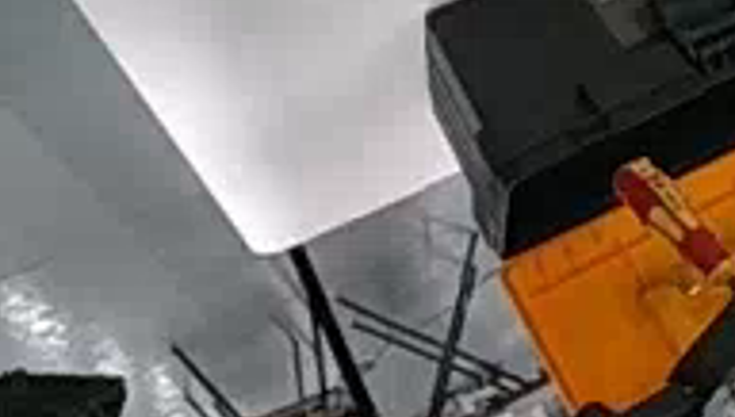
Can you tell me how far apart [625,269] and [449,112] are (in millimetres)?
216

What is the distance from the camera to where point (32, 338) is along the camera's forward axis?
2.679 m

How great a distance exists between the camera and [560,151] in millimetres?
520

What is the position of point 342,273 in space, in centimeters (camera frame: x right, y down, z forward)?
(-9.2, 25.7, 343.6)

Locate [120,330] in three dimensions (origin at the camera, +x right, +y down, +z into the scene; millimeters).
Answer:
(-817, 402, 2914)

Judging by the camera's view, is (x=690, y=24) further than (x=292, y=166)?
No

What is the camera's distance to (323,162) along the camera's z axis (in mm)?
719

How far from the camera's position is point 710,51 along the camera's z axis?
0.527 m

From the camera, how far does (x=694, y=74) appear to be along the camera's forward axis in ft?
1.722

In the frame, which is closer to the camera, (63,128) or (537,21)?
(537,21)

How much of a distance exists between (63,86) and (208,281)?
1277mm

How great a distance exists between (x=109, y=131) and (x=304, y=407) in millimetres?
1838

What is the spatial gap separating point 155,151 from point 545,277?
1497 mm

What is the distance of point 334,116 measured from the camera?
0.656m

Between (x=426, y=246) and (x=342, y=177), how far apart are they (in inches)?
112.02

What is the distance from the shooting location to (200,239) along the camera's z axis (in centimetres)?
256.8

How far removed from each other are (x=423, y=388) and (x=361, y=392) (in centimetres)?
376.0

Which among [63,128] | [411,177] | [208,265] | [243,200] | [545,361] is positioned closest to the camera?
[545,361]

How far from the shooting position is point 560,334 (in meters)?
0.688

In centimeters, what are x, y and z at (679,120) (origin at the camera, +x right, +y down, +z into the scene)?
(26.9, -7.6, 69.2)

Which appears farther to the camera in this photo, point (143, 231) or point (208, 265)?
point (208, 265)

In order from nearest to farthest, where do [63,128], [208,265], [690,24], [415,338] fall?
[690,24], [63,128], [208,265], [415,338]

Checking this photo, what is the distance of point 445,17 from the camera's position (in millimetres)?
576
